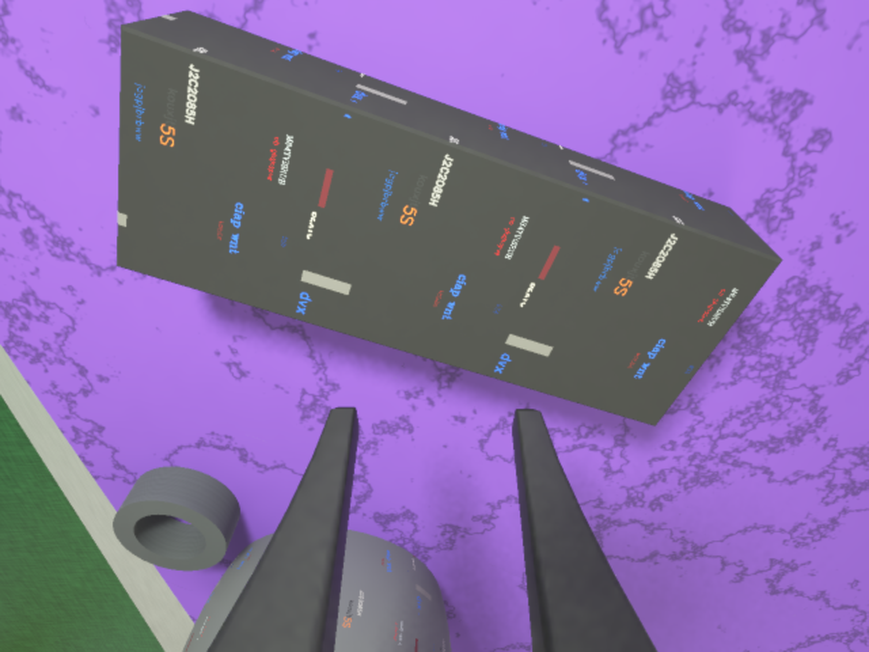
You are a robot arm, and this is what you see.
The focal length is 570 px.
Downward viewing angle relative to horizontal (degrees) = 56°
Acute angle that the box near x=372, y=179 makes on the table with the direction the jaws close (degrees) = 18°
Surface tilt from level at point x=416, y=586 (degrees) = 80°
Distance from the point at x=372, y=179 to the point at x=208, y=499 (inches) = 7.0 inches
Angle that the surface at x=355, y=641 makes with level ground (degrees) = 89°
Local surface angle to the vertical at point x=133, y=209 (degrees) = 90°
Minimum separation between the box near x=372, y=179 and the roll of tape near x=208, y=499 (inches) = 4.9 inches
